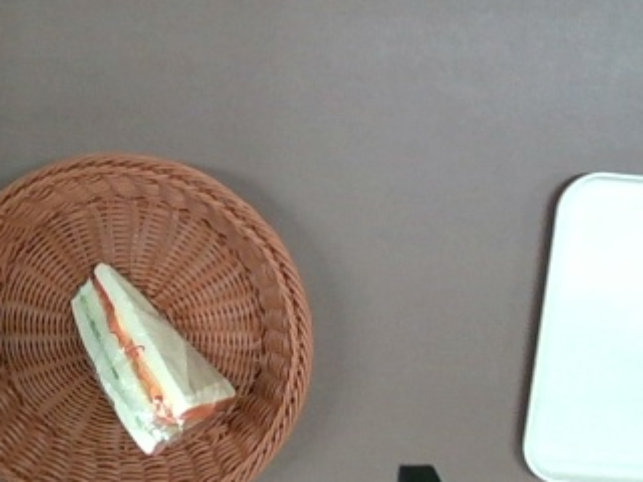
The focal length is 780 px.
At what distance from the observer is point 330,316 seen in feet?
2.124

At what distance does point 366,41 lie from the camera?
61.2 centimetres

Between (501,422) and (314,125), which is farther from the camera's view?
(501,422)

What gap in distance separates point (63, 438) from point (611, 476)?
1.518ft

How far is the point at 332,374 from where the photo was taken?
0.656 meters

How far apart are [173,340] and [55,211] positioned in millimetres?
137

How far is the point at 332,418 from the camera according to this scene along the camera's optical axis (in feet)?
2.177

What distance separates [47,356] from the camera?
622 millimetres

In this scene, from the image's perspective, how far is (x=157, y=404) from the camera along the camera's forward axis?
52.5 centimetres

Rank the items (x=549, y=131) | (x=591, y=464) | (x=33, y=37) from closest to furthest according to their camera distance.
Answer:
(x=33, y=37), (x=549, y=131), (x=591, y=464)

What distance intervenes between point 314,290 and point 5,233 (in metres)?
0.248

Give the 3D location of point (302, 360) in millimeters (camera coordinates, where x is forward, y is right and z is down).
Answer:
(595, -15, 90)

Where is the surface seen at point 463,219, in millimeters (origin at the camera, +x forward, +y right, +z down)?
(641, 114, -17)

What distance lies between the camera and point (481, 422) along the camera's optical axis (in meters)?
0.671

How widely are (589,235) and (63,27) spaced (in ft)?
1.487

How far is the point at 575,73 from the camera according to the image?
2.054 ft

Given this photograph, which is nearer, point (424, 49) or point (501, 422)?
point (424, 49)

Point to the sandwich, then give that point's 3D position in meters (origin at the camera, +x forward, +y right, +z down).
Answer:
(147, 358), at (0.541, -0.122, 0.082)
